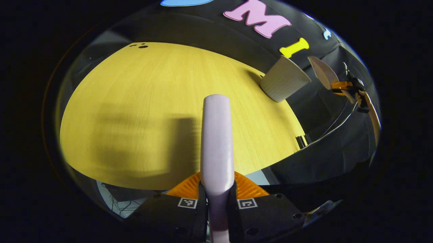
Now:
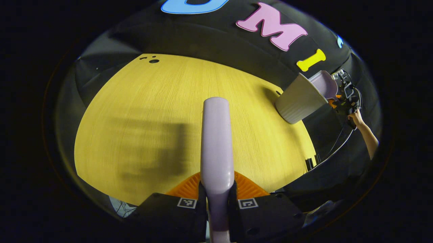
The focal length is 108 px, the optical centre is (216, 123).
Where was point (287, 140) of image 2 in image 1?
[275, 116]
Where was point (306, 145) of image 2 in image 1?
[293, 123]
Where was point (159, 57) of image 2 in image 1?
[147, 44]
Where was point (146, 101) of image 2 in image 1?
[135, 74]
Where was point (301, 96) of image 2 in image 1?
[284, 74]
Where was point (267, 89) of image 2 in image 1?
[251, 72]
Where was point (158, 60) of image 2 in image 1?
[147, 47]
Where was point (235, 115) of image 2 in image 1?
[220, 88]
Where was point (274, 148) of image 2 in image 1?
[263, 120]
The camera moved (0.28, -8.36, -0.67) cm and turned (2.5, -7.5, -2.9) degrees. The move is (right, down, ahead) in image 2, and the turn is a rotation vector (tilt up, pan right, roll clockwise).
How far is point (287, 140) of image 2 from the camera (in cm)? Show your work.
In image 1: (275, 116)
Lens distortion: too large to triangulate
Estimated depth: about 37.9 cm
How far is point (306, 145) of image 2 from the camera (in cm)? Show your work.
In image 1: (293, 123)
Lens distortion: too large to triangulate
Estimated depth: about 43.4 cm
